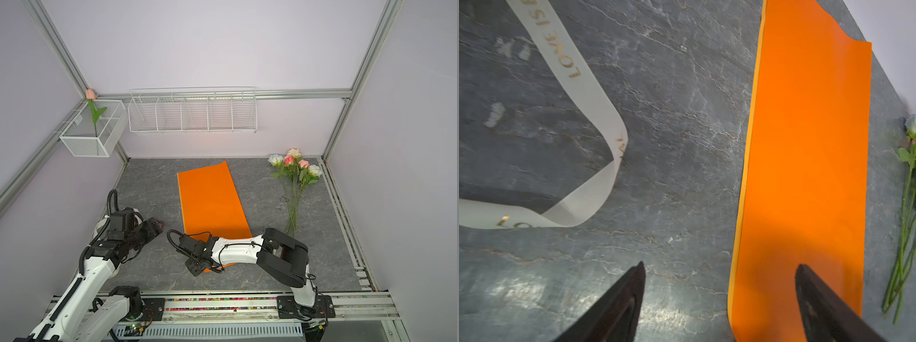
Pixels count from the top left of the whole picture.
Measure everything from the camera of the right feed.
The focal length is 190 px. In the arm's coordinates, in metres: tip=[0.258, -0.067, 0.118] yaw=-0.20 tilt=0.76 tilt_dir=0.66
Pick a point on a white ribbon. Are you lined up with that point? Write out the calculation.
White ribbon: pixel (592, 97)
Where the gripper would land if it went straight down: (653, 233)
Offset right in the picture ≈ -0.055 m
Offset up in the picture ≈ 0.113 m
Picture right, in the arm's axes = (cos(yaw), sin(yaw)) = (cos(-0.20), sin(-0.20)) = (0.980, -0.199)
Picture up, in the arm's axes = (-sin(yaw), cos(yaw)) = (0.199, 0.980)
Move = offset right * picture right + offset up * picture up = -0.055 * (0.980, -0.199) + 0.113 * (0.199, 0.980) = (-0.031, 0.122) m
New position = tip + move = (0.258, -0.067) + (-0.031, 0.122) = (0.227, 0.055) m
Distance to move = sqrt((-0.031)^2 + 0.122^2) = 0.126 m
Lined up (within 0.02 m)? 0.126 >= 0.02, so no
